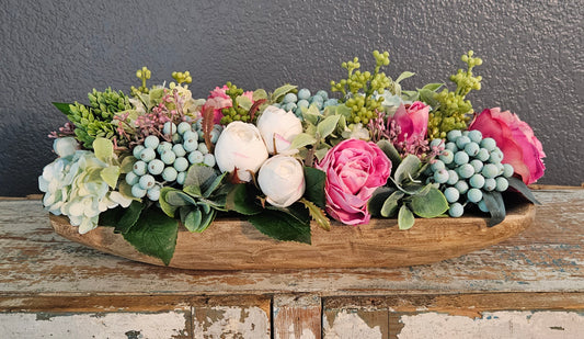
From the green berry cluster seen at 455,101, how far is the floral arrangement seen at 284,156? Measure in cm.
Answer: Roughly 20.2 centimeters in a straight line.
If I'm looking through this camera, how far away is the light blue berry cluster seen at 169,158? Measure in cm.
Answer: Estimated at 61.2 centimeters.
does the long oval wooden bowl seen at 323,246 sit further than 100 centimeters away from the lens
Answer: No.
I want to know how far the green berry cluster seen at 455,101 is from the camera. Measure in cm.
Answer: 64.5 centimeters or so.
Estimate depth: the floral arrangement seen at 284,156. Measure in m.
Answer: Depth: 0.607 meters.
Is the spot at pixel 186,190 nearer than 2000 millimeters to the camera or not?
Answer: Yes.
